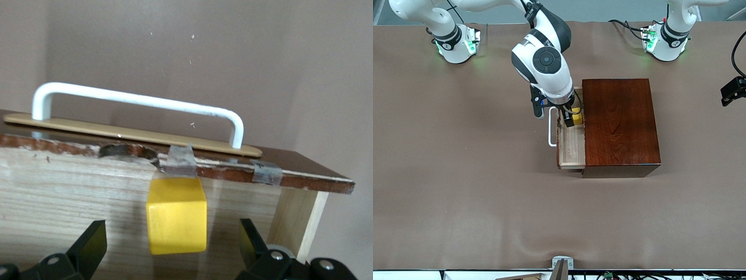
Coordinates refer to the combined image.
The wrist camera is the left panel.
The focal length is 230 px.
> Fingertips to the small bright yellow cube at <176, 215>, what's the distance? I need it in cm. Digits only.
1.6
